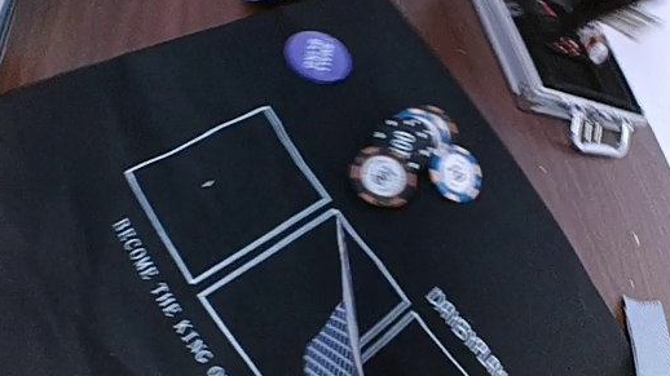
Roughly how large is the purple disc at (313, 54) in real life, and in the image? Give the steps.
Real size ≈ 5.0 cm
Opposite edges: (286, 41), (350, 73)
Size in the image = sqrt((350 - 286)^2 + (73 - 41)^2) = 72 px
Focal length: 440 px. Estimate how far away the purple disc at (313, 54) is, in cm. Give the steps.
Depth = focal length * real size / size in the image = 440 * 5.0 / 72 = 30.6 cm
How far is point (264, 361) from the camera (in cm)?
20.5
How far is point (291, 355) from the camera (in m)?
0.21
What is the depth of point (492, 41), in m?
0.41
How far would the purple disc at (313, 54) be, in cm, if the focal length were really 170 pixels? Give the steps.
Depth = focal length * real size / size in the image = 170 * 5.0 / 72 = 11.8 cm
